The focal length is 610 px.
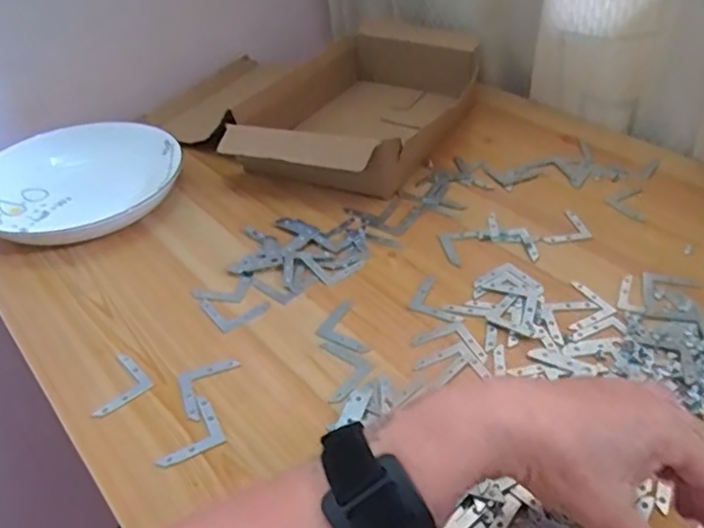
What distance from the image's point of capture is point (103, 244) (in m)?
0.561

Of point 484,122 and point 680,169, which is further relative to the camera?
point 484,122

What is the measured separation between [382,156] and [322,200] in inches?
3.10

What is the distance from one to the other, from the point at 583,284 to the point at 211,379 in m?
0.294

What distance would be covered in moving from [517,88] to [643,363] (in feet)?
1.753

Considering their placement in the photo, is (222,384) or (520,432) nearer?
(520,432)

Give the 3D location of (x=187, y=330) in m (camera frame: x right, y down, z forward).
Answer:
(-0.124, 0.050, 0.461)

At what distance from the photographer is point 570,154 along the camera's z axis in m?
0.659

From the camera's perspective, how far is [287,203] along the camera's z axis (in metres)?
0.622

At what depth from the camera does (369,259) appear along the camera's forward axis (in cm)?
52.9

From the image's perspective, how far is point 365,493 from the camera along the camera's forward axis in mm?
244

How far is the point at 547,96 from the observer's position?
0.751 metres

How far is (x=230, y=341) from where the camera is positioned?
1.500 feet

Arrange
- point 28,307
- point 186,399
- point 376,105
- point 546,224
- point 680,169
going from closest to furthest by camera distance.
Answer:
1. point 186,399
2. point 28,307
3. point 546,224
4. point 680,169
5. point 376,105

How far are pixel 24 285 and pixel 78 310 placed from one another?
0.201ft

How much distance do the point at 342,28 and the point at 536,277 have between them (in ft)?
2.082

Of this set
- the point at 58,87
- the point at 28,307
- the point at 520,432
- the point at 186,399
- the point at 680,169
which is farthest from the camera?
the point at 58,87

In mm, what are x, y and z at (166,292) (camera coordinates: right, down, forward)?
(-152, 24, 504)

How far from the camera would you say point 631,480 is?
0.869ft

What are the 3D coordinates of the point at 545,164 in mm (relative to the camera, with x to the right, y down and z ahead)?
(204, -105, 647)

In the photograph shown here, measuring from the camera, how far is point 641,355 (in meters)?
0.425

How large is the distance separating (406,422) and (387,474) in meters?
0.025
